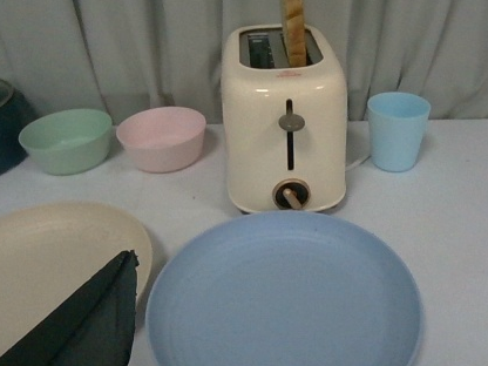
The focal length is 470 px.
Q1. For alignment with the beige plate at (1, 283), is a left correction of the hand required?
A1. yes

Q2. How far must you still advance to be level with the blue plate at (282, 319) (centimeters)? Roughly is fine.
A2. about 20 cm

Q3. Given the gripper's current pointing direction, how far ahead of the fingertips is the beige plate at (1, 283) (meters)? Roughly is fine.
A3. about 0.24 m

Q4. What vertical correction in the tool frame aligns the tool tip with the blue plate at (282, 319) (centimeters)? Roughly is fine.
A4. down by 26 cm

